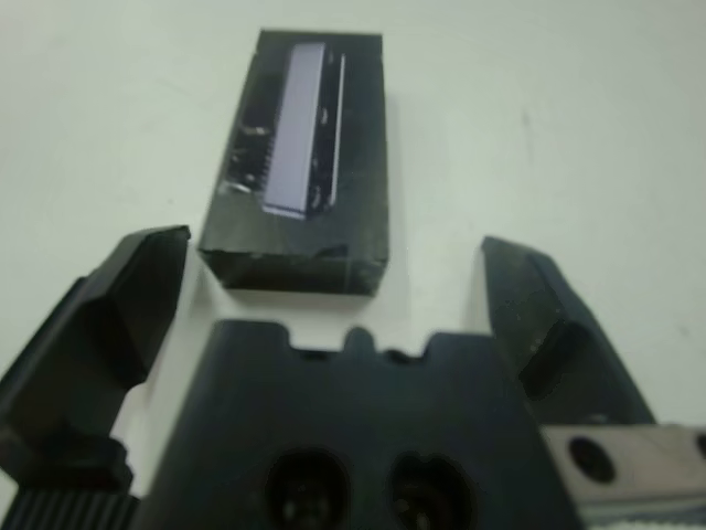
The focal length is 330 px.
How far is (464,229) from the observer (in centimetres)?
12.6

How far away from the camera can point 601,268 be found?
0.389 feet

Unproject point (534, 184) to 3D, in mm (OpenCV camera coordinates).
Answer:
(84, -34, 136)

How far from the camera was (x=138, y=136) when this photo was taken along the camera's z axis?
147mm

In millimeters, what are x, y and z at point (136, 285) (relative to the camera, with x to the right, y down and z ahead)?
(-49, 5, 81)

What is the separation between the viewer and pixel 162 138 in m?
0.146

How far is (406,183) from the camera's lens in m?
0.135

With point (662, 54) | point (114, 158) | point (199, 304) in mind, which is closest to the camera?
point (199, 304)

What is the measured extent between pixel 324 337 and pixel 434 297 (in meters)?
0.040

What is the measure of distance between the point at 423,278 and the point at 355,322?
29mm

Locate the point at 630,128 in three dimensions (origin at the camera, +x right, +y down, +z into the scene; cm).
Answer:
(14.2, -6.6, 15.2)

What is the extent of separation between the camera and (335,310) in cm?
11.1

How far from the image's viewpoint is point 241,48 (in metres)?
0.178

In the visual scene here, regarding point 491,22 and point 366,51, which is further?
point 491,22

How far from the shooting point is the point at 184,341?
0.105 metres

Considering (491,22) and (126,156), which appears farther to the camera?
(491,22)

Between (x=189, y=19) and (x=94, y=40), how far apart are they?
0.055 meters

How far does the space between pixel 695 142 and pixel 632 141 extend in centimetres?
3.6

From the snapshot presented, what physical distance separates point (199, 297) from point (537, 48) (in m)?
0.220

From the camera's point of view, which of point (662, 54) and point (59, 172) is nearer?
point (59, 172)

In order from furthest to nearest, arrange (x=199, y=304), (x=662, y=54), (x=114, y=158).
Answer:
(x=662, y=54)
(x=114, y=158)
(x=199, y=304)

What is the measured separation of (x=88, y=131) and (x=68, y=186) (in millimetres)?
32

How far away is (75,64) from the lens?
0.172 metres
